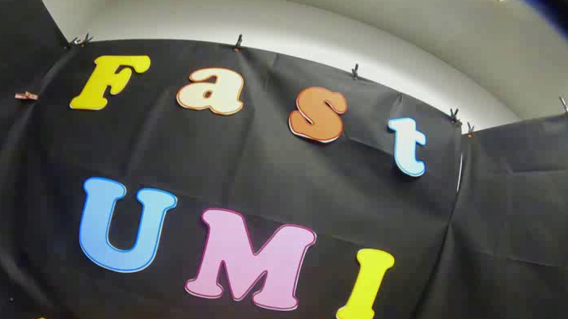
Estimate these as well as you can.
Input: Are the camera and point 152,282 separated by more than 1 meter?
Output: No.
